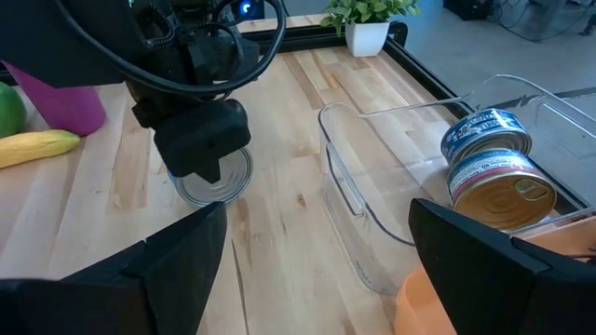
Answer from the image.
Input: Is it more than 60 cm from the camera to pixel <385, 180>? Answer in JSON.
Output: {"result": false}
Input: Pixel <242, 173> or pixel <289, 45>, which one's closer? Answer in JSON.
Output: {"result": "pixel <242, 173>"}
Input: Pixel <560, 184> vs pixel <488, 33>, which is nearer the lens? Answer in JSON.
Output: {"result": "pixel <560, 184>"}
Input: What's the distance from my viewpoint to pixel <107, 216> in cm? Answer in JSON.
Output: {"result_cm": 33.1}
